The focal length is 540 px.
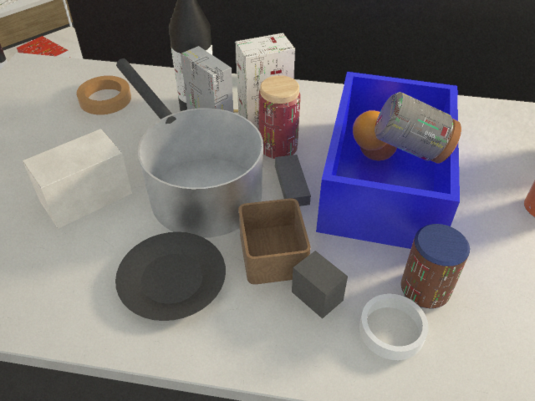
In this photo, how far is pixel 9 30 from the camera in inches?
116.90

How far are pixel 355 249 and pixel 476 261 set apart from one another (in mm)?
188

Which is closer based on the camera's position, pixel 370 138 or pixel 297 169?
pixel 370 138

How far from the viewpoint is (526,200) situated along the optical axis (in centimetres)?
91.6

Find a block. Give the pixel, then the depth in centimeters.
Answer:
[292, 179], 93.9 centimeters

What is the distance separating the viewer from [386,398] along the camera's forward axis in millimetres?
689

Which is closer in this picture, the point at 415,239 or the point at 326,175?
the point at 415,239

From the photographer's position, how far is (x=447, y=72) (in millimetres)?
1454

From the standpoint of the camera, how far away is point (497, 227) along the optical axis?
893 millimetres

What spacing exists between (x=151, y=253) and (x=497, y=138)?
70.2 centimetres

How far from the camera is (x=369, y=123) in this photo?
2.915 feet

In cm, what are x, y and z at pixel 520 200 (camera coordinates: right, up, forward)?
(44.2, -0.1, 93.6)

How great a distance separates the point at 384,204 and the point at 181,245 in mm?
321

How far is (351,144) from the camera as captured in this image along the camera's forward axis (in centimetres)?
103.5

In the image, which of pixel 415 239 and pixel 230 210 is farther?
pixel 230 210

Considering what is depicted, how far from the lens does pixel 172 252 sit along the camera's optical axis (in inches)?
33.33

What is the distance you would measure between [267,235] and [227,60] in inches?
32.18

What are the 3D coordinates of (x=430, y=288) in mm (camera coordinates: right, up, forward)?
(226, -123, 745)

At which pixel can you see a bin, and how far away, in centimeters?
[272, 237], 87.1 centimeters
